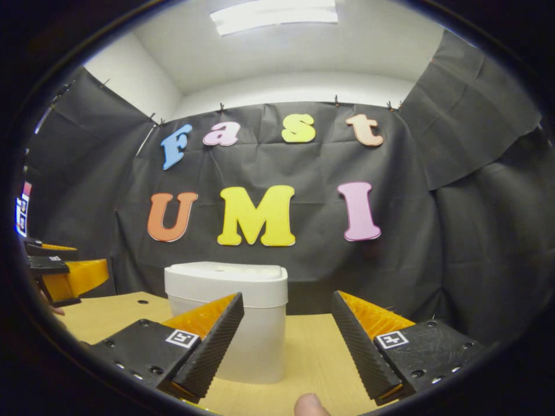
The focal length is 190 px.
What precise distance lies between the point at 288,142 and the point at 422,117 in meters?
0.558

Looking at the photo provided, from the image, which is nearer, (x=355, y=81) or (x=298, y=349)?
(x=298, y=349)

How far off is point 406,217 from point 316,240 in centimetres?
32.7

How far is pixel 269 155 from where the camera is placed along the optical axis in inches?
25.38

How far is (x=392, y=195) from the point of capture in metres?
0.528

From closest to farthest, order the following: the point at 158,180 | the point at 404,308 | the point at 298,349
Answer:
1. the point at 298,349
2. the point at 404,308
3. the point at 158,180

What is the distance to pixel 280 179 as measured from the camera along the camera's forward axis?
0.630 meters

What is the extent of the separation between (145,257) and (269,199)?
0.594m

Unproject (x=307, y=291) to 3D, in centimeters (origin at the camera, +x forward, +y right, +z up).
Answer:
(56.8, 9.8, -32.4)

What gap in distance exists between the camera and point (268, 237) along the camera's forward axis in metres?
0.616

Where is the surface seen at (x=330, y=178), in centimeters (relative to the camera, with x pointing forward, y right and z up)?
(59.1, 17.7, 11.4)

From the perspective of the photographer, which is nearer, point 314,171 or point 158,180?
point 314,171

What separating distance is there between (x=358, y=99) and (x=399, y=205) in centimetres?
71.0

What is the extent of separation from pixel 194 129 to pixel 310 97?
569 millimetres

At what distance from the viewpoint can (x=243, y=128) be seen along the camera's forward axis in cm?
67.8

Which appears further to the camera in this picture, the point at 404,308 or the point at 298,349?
the point at 404,308

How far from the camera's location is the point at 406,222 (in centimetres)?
51.1

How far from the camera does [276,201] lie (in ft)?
2.043

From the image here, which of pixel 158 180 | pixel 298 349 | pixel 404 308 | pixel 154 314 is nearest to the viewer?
pixel 298 349

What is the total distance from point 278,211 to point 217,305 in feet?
1.686

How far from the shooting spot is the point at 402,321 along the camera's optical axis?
0.066 metres

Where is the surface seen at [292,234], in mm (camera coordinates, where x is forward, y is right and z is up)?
(606, 48, -99)

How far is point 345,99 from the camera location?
770mm
